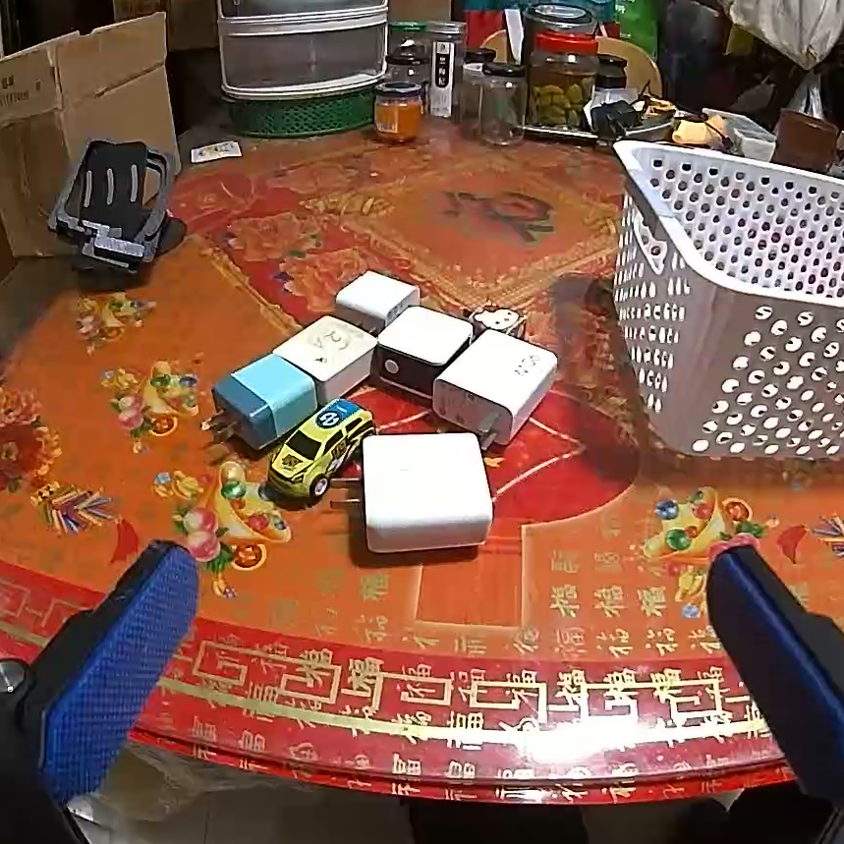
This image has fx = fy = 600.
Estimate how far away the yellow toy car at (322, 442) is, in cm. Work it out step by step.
Actual size ≈ 6.4 cm
Edges: (278, 496), (355, 403)
Size in pixels = √((355 − 278)² + (496 − 403)²) = 121 px
Distance from the camera = focal length × actual size ÷ size in pixels = 600 × 6.4 ÷ 121 = 31.7 cm
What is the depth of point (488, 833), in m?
0.367
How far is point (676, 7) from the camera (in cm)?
115.8
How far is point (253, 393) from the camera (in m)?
0.315
